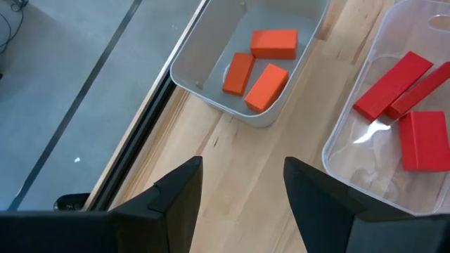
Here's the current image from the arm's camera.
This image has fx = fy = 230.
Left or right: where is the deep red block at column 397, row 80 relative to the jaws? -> Confirmed: right.
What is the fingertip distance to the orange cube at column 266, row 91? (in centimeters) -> I'd put it at 19.9 cm.
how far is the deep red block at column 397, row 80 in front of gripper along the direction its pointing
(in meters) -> 0.170 m or so.
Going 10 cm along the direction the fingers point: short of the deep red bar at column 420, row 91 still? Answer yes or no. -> Yes.
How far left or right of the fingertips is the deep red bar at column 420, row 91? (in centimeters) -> About 20.5 cm to the right, I think.
